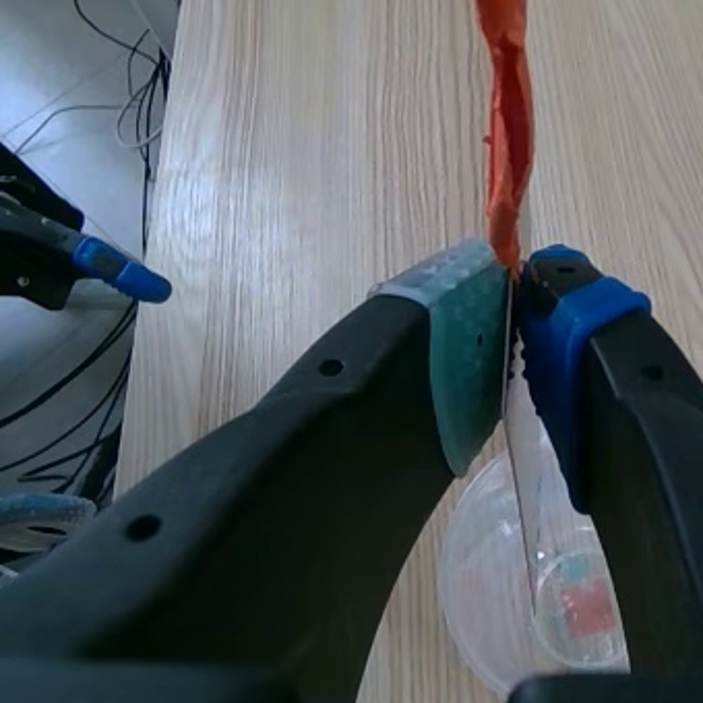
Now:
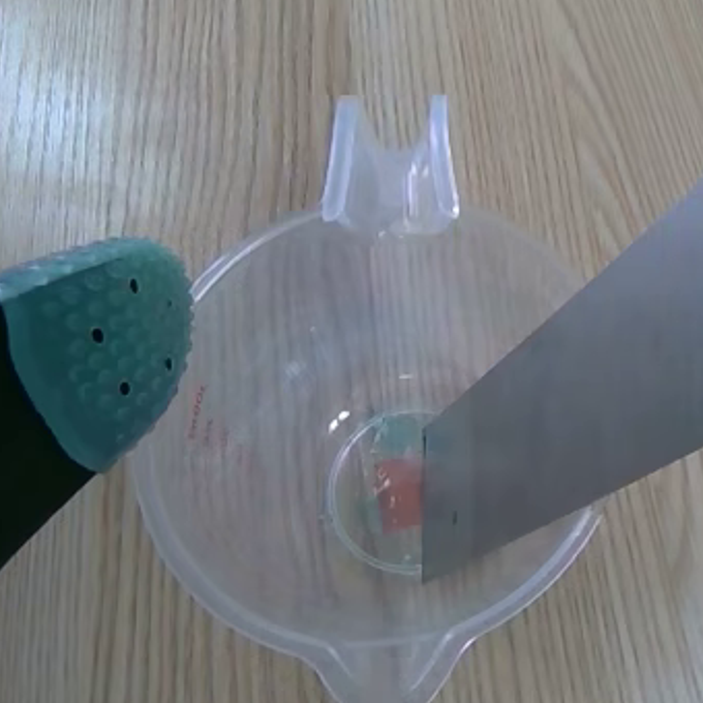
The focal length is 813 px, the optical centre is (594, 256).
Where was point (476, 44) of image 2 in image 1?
[615, 269]
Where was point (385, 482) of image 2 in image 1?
[569, 603]
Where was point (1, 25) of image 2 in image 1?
[296, 277]
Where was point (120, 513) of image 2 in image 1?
[399, 624]
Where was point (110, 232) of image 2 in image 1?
hidden
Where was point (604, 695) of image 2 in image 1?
out of view
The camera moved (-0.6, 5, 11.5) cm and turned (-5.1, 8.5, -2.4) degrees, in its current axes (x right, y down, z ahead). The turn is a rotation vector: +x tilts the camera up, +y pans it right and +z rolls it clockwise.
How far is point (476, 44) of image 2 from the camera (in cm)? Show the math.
In image 1: (615, 269)
Lens distortion: small
Without the rotation = (615, 269) rotated by (5.1, -8.5, 2.4) degrees = (495, 195)
Disparity in y = 195 - 44 = 151 px
Pixels from centre = 195 - 256 = -61 px
Depth = (focal length · move down - pixels from centre · move ahead) / disparity = (813 · 5 - (-61) · 11.5) / 151 = (4065 - (-701.5)) / 151 = 4766.5 / 151 = 31.6 cm
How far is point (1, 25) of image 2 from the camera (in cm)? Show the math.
In image 1: (296, 277)
Lens distortion: too large to triangulate
Depth by eye ≈ 28.8 cm
